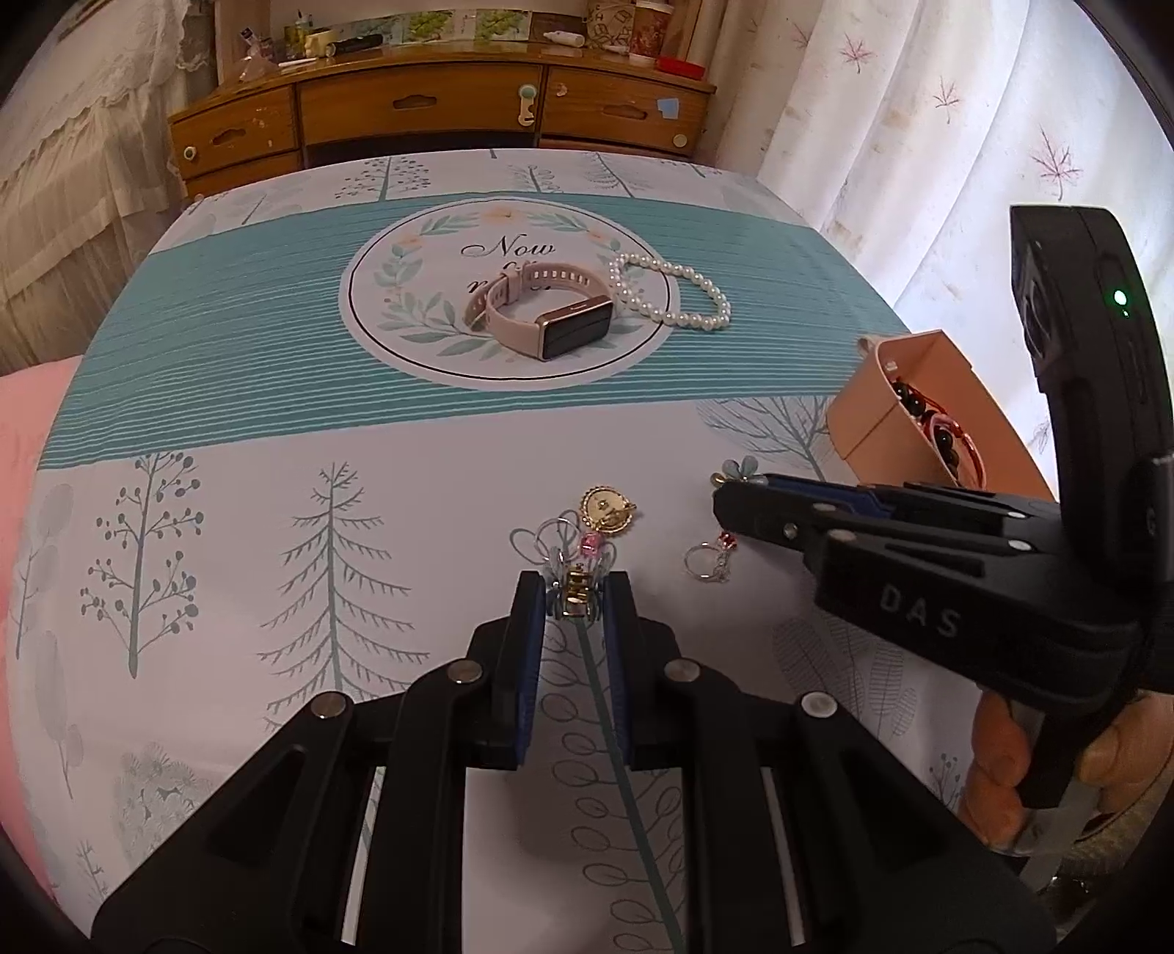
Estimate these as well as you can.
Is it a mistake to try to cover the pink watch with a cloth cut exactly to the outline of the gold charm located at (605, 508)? Yes.
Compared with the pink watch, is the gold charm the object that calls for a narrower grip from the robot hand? Yes.
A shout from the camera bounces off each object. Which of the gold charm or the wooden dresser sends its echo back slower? The wooden dresser.
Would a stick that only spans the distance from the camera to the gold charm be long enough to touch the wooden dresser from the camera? No.
